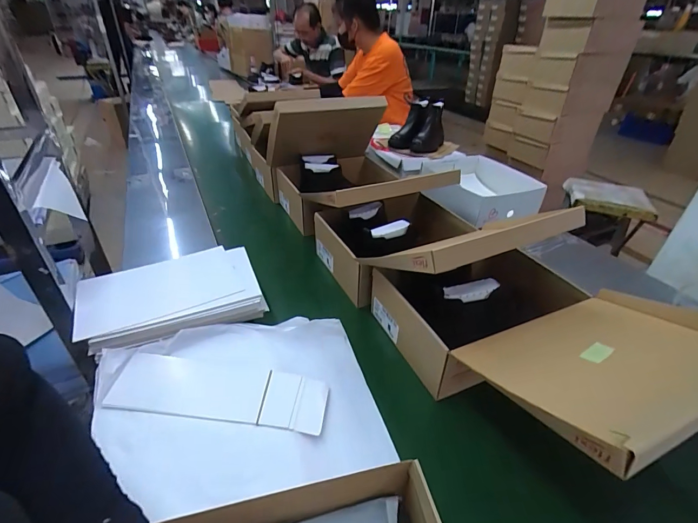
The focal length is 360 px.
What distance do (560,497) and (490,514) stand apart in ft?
0.378

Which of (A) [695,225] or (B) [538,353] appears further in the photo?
(A) [695,225]

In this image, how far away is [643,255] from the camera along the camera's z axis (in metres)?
1.898

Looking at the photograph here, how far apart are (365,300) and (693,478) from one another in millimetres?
596

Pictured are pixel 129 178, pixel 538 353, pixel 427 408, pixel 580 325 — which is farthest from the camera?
pixel 129 178

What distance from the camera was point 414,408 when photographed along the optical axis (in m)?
0.719

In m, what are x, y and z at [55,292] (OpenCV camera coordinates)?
(-0.523, 0.055, 0.634)

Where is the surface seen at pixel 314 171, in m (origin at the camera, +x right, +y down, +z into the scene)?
(-0.107, -0.283, 1.120)

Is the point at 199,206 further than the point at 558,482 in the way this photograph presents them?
Yes

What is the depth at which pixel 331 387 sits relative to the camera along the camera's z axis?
2.078 feet

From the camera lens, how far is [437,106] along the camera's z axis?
4.619 ft

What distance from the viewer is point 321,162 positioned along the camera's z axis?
1120mm

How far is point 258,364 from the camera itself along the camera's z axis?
64.5 cm

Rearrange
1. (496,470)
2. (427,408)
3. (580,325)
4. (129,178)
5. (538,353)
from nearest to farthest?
1. (538,353)
2. (580,325)
3. (496,470)
4. (427,408)
5. (129,178)

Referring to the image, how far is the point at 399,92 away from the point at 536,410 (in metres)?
1.776

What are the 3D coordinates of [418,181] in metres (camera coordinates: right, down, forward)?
(0.167, -0.192, 0.853)

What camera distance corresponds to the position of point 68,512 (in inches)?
11.37

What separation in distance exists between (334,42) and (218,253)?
7.578 ft

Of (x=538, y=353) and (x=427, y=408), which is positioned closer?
(x=538, y=353)

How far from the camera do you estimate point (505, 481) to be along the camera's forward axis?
61.4 cm

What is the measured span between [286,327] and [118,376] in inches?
11.74

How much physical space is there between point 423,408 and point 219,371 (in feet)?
1.303

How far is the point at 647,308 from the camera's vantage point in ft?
1.982
